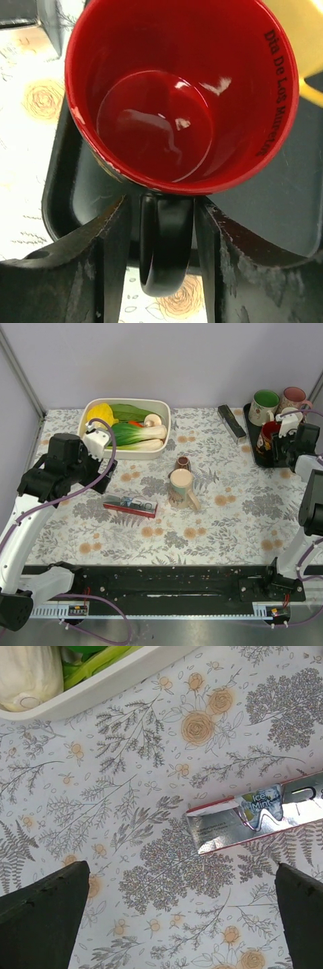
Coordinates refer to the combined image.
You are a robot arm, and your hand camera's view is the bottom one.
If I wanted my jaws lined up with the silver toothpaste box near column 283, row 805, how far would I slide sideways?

Right: 104 mm.

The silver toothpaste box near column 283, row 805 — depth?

325 mm.

